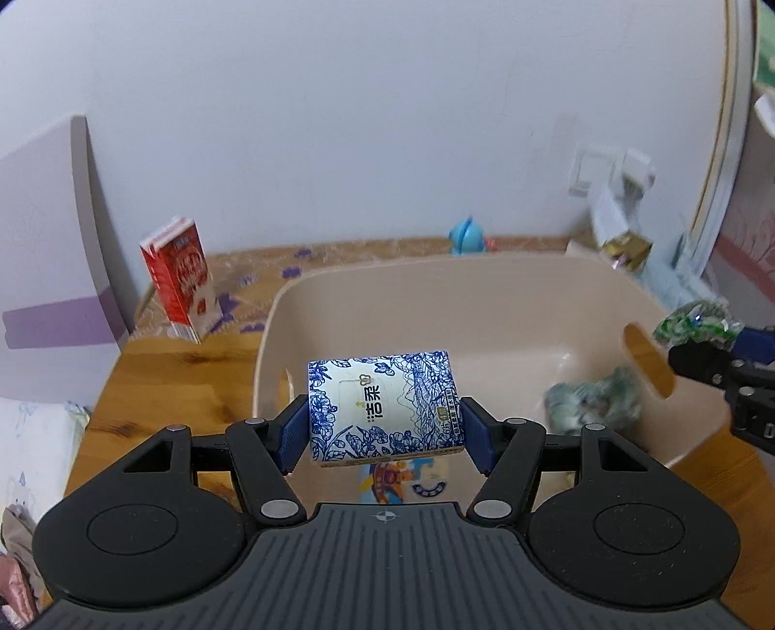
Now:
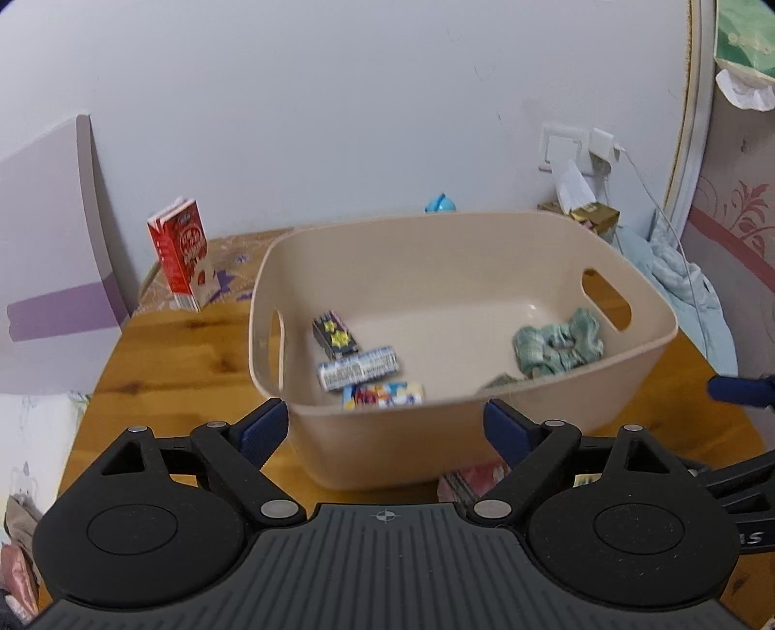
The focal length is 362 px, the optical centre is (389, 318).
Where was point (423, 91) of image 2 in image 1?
[451, 102]
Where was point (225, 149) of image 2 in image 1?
[232, 158]
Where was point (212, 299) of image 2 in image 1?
[214, 329]
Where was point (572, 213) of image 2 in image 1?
[606, 246]
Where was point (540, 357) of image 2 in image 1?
[575, 423]
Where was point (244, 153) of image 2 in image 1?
[252, 163]
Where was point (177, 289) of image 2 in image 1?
[174, 318]
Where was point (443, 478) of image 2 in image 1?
hidden
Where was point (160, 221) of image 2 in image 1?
[154, 246]
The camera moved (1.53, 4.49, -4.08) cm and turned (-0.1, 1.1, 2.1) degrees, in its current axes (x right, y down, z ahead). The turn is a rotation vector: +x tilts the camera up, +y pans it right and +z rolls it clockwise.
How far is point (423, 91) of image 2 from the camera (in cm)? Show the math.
Same point in image 1: (451, 102)
Lens distortion: too large to triangulate
Depth by eye ≈ 48.1 cm
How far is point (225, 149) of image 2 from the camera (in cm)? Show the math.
Same point in image 1: (232, 158)
Lens distortion: too large to triangulate
Depth by eye ≈ 49.0 cm
